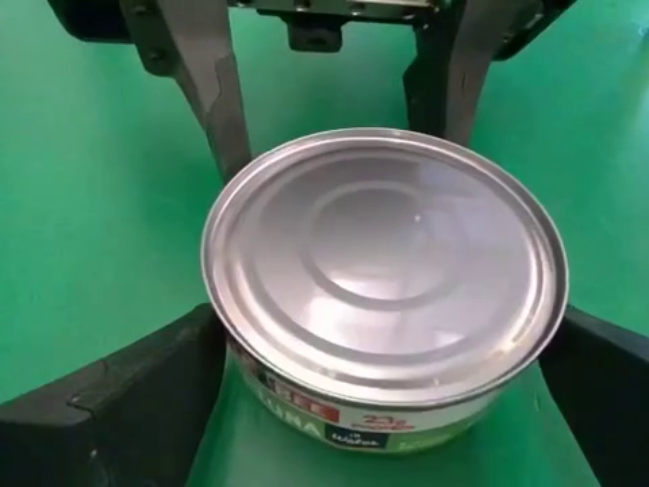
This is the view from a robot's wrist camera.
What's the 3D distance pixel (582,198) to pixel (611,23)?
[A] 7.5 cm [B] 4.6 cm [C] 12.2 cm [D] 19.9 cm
D

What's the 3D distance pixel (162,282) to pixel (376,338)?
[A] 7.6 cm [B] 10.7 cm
A

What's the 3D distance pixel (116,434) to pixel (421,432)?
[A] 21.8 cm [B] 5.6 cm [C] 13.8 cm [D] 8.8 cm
B

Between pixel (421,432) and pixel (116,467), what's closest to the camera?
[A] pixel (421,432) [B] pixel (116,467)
B

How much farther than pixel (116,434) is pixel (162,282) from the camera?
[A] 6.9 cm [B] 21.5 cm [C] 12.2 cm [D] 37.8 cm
A

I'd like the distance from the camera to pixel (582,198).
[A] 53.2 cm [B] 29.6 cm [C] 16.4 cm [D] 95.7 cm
C

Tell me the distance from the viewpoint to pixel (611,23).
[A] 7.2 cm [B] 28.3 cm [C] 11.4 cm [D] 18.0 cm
B

